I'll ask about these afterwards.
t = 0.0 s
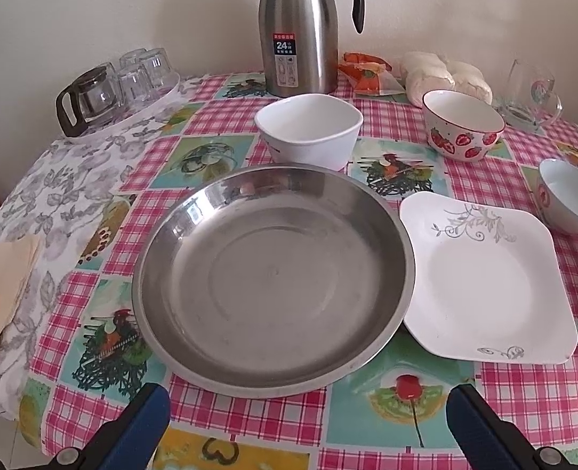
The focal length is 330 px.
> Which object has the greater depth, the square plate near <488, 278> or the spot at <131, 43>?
the spot at <131, 43>
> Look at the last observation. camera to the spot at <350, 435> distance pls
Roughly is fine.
8 inches
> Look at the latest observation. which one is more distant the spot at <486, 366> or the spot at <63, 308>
the spot at <63, 308>
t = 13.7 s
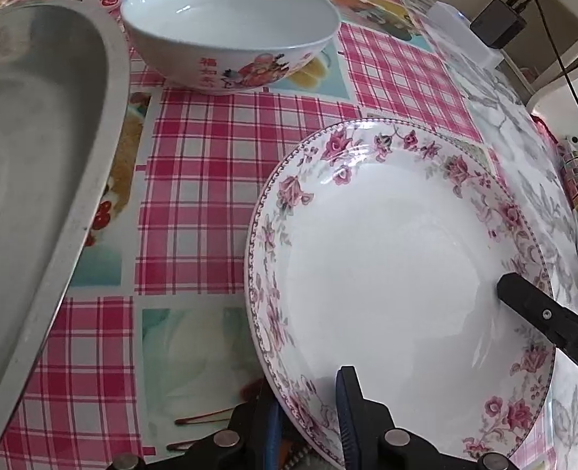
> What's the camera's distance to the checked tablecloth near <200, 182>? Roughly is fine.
6 inches
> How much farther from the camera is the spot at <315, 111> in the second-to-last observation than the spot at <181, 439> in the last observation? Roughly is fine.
12 inches
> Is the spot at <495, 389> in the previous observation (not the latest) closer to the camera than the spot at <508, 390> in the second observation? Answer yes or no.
no
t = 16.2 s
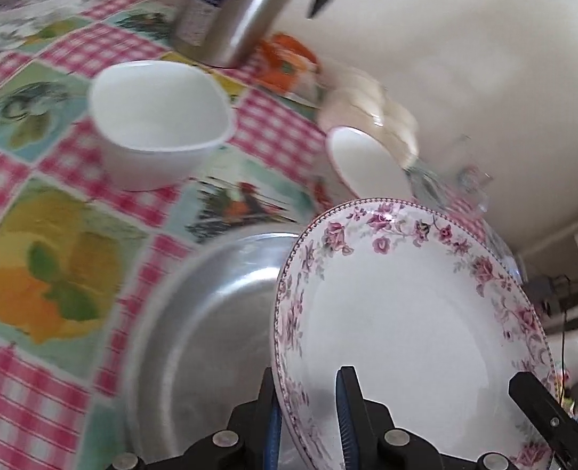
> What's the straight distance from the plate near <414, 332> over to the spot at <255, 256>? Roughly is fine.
4 inches
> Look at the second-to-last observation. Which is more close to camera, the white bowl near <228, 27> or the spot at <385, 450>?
the spot at <385, 450>
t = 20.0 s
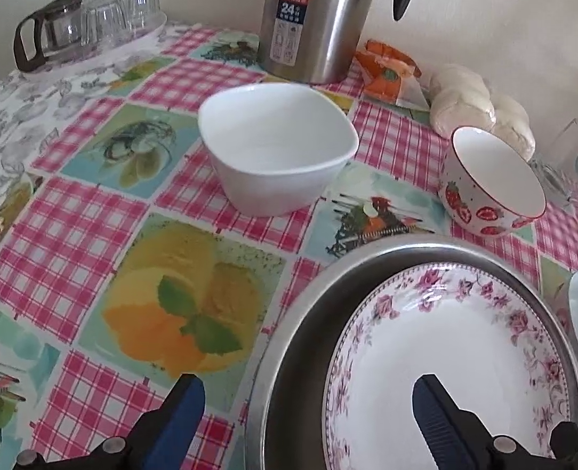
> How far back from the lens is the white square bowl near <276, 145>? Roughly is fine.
12 inches
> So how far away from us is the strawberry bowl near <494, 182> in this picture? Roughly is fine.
12 inches
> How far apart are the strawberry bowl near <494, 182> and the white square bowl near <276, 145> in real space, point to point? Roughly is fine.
9 inches
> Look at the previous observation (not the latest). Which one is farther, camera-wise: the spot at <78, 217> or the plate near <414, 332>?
the spot at <78, 217>
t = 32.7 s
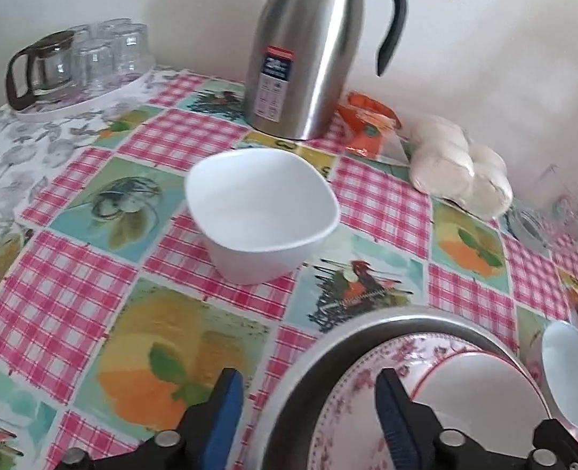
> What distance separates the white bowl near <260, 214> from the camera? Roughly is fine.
12 inches
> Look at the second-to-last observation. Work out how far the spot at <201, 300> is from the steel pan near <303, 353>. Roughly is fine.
4 inches
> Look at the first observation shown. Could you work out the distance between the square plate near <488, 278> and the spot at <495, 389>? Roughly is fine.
4 inches
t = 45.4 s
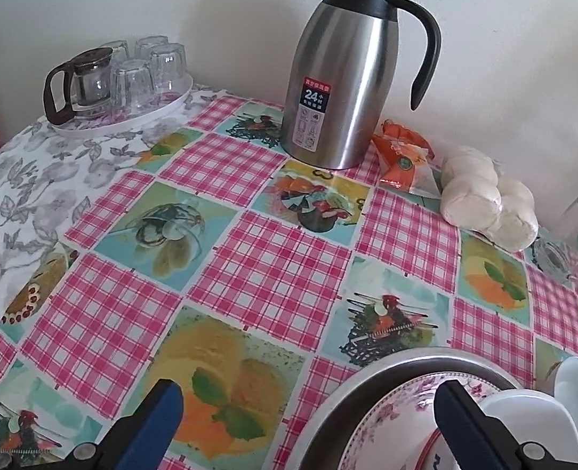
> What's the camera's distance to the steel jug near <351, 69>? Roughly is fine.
14 inches
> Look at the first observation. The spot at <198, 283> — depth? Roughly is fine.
12 inches
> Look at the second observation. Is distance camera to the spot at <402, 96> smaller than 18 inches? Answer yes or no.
yes
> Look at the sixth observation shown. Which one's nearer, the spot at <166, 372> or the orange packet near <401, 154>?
the spot at <166, 372>
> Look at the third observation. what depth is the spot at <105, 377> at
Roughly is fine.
7 inches
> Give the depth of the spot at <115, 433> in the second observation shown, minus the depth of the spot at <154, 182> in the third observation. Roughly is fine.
-6 inches
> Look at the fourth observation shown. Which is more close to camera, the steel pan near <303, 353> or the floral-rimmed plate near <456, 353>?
the steel pan
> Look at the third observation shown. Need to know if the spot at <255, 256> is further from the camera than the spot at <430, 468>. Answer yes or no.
yes
